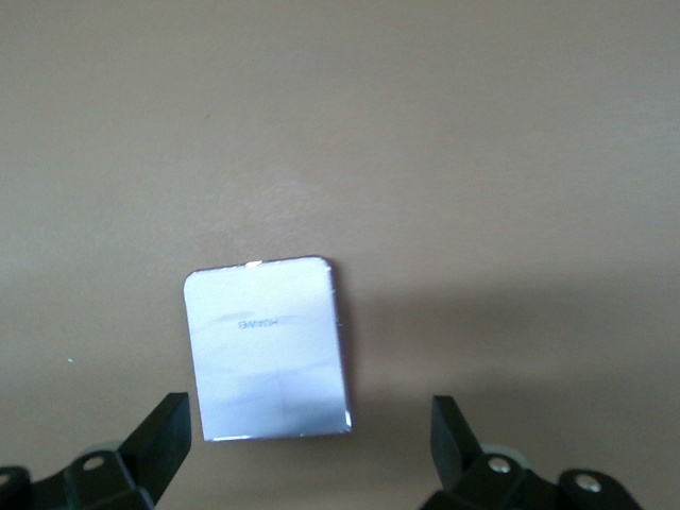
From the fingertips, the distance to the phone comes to 0.054 m.
